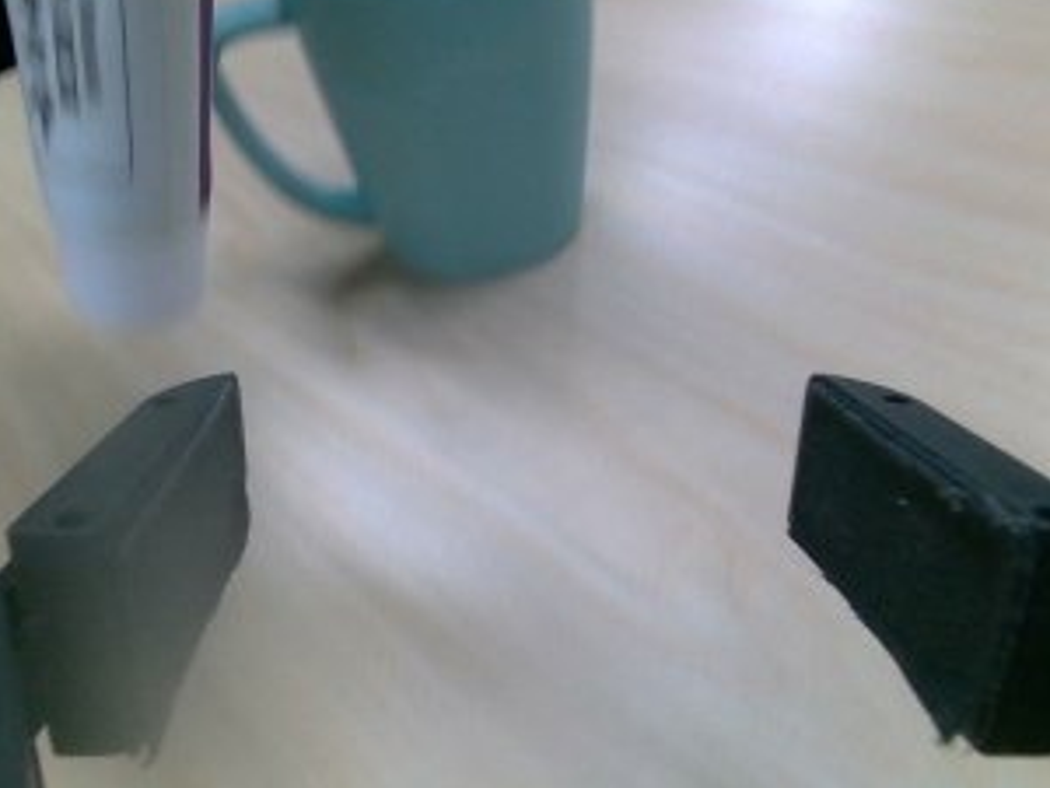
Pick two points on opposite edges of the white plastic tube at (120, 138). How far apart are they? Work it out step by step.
True size ≈ 3.0 cm
Edges: (33, 138), (204, 138)
Size in the image = 204 − 33 = 171 px
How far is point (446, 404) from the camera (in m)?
0.22
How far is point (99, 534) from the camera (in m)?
0.06
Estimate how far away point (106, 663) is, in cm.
6.5
